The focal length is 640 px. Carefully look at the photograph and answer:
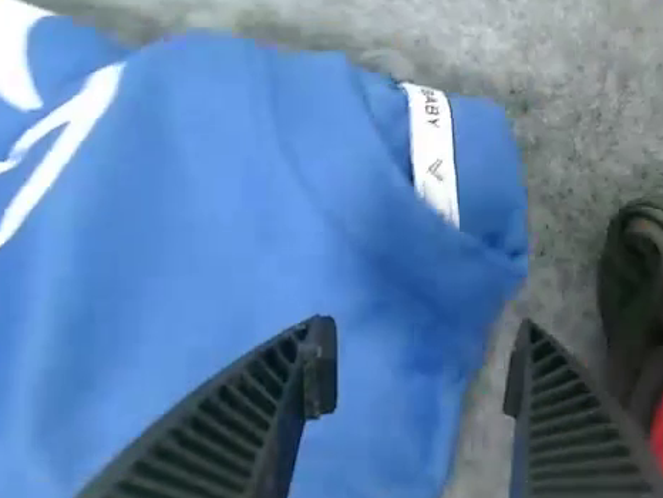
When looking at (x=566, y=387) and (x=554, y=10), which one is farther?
(x=554, y=10)

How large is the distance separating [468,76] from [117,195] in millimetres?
103

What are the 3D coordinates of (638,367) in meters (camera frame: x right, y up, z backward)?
(0.081, -0.031, -0.165)

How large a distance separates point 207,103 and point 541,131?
0.095m

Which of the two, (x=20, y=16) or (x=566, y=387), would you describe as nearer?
(x=566, y=387)

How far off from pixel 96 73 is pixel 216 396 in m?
0.106

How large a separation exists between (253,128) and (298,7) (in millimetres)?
37

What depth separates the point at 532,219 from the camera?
0.608ft

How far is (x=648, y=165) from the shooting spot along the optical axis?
18.6 centimetres

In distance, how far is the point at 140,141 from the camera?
174mm

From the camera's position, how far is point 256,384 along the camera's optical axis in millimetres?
109

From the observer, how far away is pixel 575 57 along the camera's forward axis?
183 mm

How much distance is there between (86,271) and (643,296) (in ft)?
0.477

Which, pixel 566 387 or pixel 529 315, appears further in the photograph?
pixel 529 315

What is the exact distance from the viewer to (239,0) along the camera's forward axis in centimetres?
17.9

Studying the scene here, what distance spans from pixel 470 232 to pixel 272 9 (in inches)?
3.27

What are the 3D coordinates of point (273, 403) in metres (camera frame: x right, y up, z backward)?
(-0.009, -0.025, -0.107)

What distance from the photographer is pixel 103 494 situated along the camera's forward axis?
0.086m

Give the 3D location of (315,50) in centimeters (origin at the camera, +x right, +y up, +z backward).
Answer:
(-0.5, 5.6, -18.1)

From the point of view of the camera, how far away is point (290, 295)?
17.7cm

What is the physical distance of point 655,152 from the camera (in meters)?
0.186
